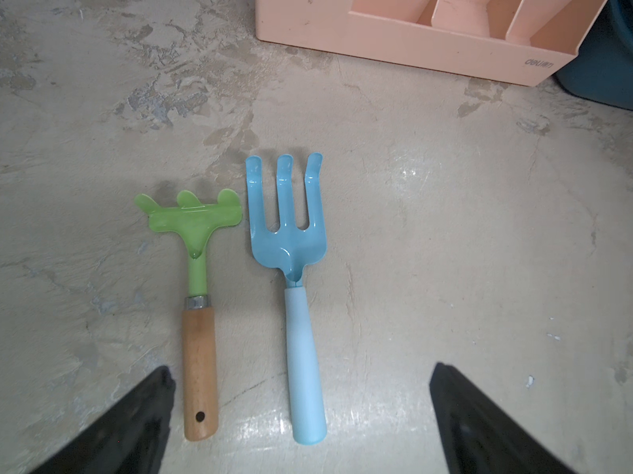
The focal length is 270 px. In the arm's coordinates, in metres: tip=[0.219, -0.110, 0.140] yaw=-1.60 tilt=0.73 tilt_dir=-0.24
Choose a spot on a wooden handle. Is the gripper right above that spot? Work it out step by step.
Wooden handle: pixel (198, 336)
Where the gripper would land: (279, 336)
Error right in the image ≈ -0.057 m
Error up in the image ≈ 0.003 m
Image right, in the arm's axes = (cos(yaw), sin(yaw)) = (cos(-1.60), sin(-1.60)) = (-0.029, -1.000)
Image up, in the arm's axes = (-sin(yaw), cos(yaw)) = (1.000, -0.029)
Move = error right × image right + error up × image up = -0.057 × (-0.029, -1.000) + 0.003 × (1.000, -0.029) = (0.005, 0.057) m
Goal = tip + move = (0.219, -0.110) + (0.005, 0.057) = (0.224, -0.053) m
Length of the move = √(0.005² + 0.057²) = 0.057 m
Lined up (within 0.02 m)? 0.057 ≥ 0.02, so no
